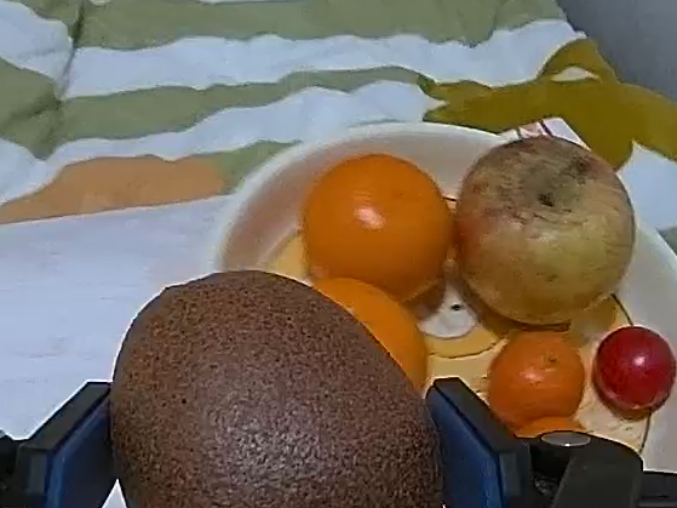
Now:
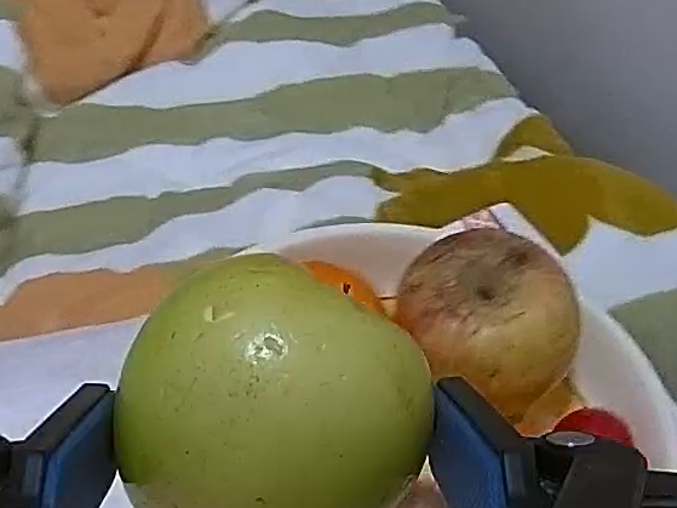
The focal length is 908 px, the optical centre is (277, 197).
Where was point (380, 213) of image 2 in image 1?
[430, 119]
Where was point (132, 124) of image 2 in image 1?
[183, 15]
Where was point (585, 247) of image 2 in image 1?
[629, 171]
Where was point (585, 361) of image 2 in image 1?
[633, 280]
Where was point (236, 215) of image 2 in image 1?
[285, 111]
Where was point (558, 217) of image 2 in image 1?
[604, 139]
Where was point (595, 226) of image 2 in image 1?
[638, 151]
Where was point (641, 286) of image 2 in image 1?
out of view
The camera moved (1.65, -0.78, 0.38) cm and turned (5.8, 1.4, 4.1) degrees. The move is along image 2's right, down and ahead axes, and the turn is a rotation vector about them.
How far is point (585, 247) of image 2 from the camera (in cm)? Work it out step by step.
Same point in image 1: (629, 171)
Lens distortion: too large to triangulate
Depth by eye ≈ 56.8 cm
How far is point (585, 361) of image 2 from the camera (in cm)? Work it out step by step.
Same point in image 1: (633, 280)
Lens distortion: too large to triangulate
Depth by eye ≈ 35.2 cm
